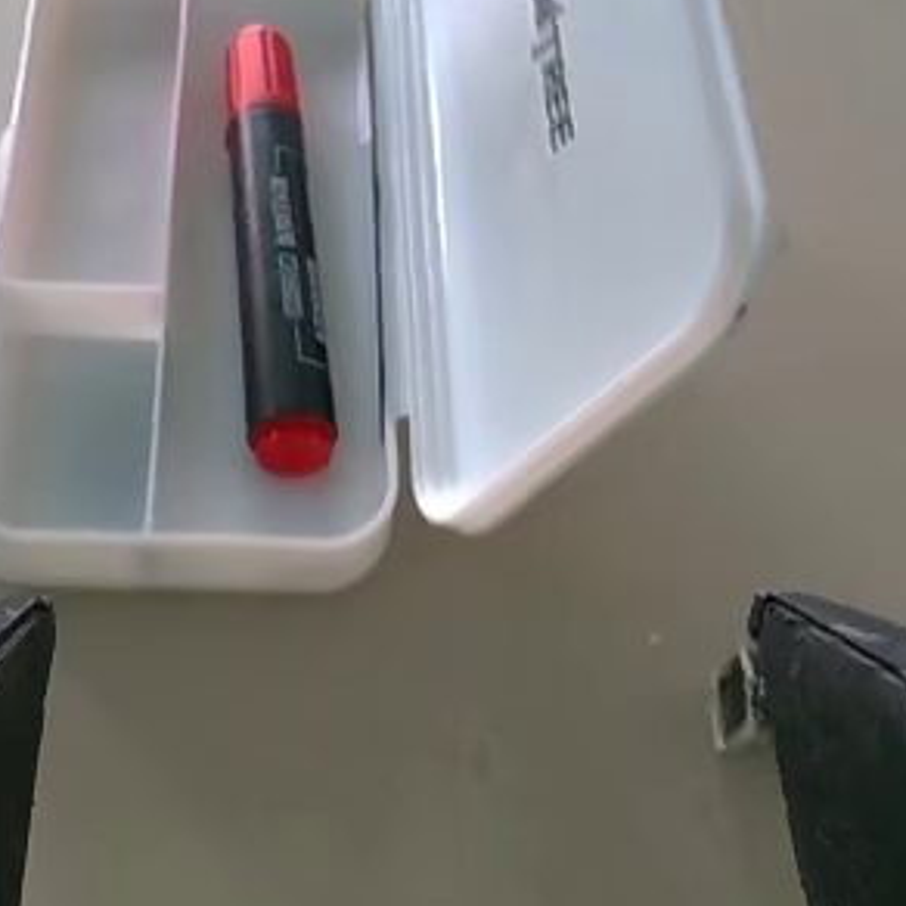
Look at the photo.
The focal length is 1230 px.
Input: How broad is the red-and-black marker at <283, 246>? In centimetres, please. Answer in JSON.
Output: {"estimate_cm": 1.7}
